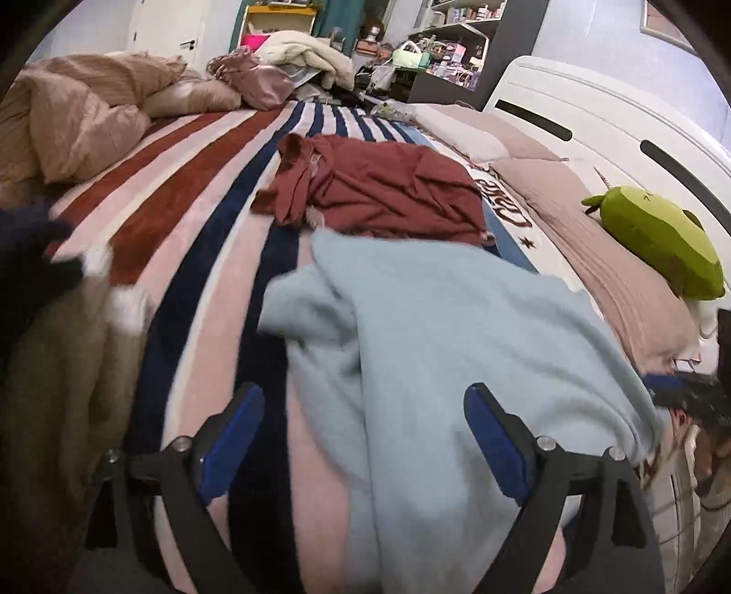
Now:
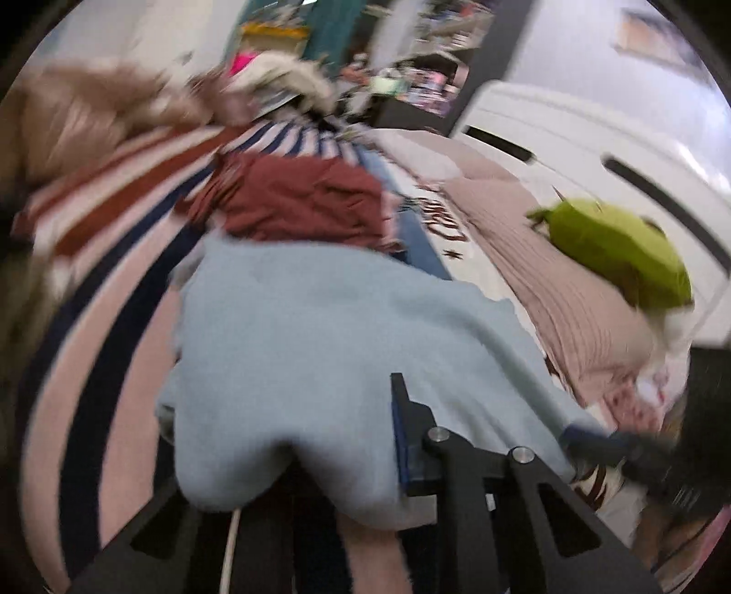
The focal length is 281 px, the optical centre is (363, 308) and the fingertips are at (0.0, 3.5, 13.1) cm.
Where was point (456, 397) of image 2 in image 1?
[585, 392]
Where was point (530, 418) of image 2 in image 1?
[629, 405]
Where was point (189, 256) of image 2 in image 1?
[303, 259]
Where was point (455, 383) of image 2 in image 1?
[581, 379]
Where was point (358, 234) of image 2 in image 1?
[465, 230]
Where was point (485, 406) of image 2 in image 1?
[606, 398]
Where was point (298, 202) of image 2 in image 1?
[399, 195]
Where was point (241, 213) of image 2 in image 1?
[343, 208]
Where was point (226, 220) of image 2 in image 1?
[325, 217]
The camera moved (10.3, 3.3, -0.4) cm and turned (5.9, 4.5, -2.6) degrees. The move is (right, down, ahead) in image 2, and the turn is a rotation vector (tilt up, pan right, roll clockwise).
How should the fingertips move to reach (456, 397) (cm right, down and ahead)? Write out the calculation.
Match in image 1: (585, 392)
Lens distortion: too large to triangulate
Estimated depth ~ 18.5 cm
Right of the camera ~ 6.7 cm
Down from the camera ~ 6.3 cm
From the fingertips = (right, down, depth) - fingertips = (6.7, 6.3, 18.5) - (0.0, 3.5, 13.1) = (6.7, 2.8, 5.4) cm
If I closed now, would that point be between the fingertips? no
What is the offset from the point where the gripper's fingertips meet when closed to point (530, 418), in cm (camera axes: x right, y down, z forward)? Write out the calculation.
Match in image 1: (629, 405)
Lens distortion: too large to triangulate
Estimated depth ~ 18.0 cm
Right of the camera ~ 13.1 cm
Down from the camera ~ 8.6 cm
From the fingertips = (right, down, depth) - fingertips = (13.1, 8.6, 18.0) - (0.0, 3.5, 13.1) = (13.1, 5.1, 4.9) cm
If I closed now, would that point be between the fingertips? no
